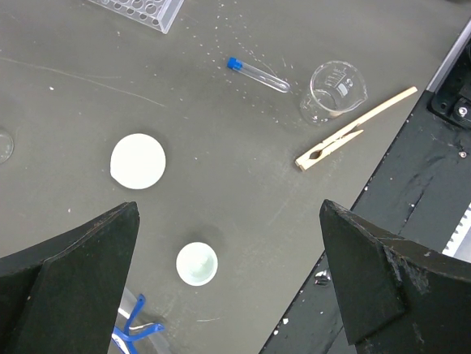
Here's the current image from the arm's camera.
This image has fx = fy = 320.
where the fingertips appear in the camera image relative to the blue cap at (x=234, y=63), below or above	below
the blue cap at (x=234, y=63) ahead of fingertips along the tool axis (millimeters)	279
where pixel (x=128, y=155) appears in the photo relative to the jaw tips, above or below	above
